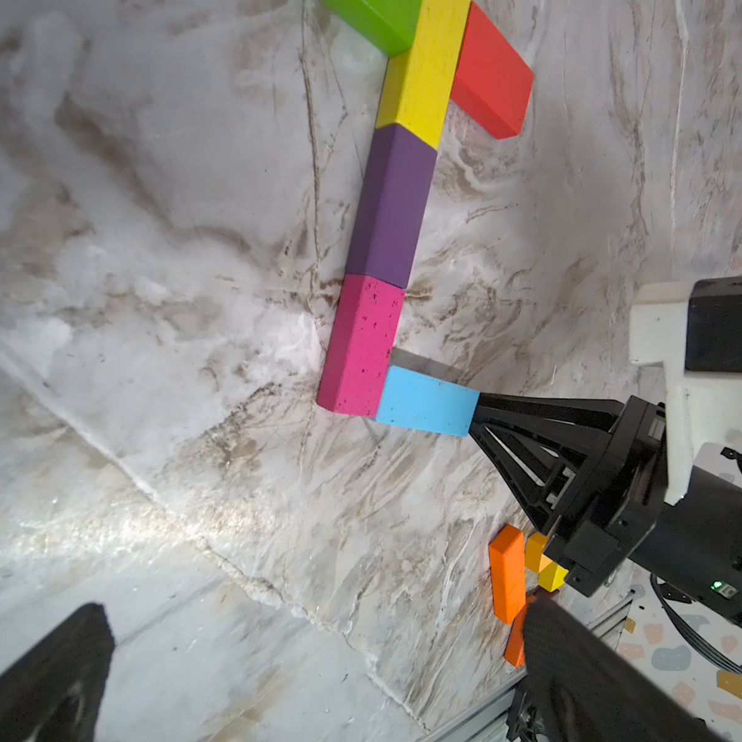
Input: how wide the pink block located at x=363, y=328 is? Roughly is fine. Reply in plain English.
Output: From the image, the width of the pink block located at x=363, y=328 is estimated at 31 mm.
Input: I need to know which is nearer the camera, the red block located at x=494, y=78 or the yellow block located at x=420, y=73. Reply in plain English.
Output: Between the red block located at x=494, y=78 and the yellow block located at x=420, y=73, the one closer to the camera is the yellow block.
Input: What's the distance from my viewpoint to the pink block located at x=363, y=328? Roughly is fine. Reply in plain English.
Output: The pink block located at x=363, y=328 has a depth from the camera of 191 mm.
